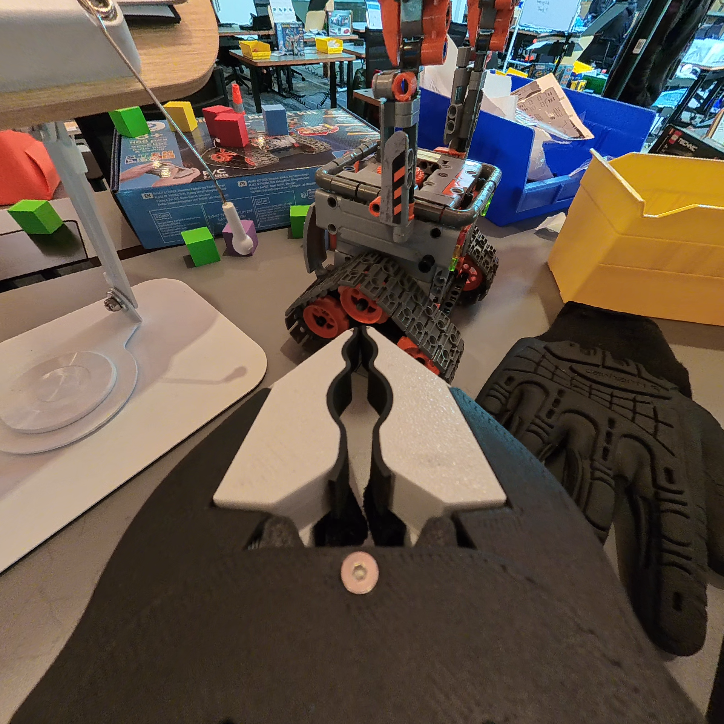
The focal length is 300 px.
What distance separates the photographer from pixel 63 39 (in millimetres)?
102

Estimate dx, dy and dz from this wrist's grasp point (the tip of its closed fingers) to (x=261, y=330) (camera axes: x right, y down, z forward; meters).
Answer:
(-0.084, -0.011, 0.102)

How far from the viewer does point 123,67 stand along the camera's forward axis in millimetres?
121

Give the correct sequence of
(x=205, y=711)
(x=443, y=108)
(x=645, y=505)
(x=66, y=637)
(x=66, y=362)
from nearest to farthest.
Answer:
(x=205, y=711) < (x=66, y=637) < (x=645, y=505) < (x=66, y=362) < (x=443, y=108)

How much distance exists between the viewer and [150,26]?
13.5cm

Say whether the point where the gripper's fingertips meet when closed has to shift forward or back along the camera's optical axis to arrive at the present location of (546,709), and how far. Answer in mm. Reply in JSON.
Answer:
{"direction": "back", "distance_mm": 115}

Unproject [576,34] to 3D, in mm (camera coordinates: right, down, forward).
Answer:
(1482, -2267, 2100)

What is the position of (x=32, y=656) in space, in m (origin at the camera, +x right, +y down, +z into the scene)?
(-0.140, 0.125, 0.129)

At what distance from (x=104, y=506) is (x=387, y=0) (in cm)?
25.9

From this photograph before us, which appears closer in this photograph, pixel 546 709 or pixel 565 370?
pixel 546 709

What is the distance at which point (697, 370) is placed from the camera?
0.247 m

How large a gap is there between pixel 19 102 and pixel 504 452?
0.193 meters

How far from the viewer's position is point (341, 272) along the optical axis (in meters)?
0.186

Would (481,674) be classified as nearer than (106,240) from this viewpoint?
Yes

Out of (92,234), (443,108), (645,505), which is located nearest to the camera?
(645,505)

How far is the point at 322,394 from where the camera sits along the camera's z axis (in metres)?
0.093

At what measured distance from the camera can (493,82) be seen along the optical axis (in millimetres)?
352

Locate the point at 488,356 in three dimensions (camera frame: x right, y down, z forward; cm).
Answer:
(10.3, -0.4, 24.7)

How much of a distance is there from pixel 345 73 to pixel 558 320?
5527mm

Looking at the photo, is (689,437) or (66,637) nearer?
(66,637)

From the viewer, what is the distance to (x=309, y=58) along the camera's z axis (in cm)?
317.3

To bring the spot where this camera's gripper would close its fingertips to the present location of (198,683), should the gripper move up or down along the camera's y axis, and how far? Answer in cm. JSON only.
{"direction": "down", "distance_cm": 5.6}

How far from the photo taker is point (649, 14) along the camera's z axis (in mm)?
909

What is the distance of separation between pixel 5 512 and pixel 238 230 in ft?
0.626

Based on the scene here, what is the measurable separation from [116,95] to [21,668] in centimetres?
24.0

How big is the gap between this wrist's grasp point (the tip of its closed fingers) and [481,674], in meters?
0.126

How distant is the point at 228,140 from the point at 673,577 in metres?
0.501
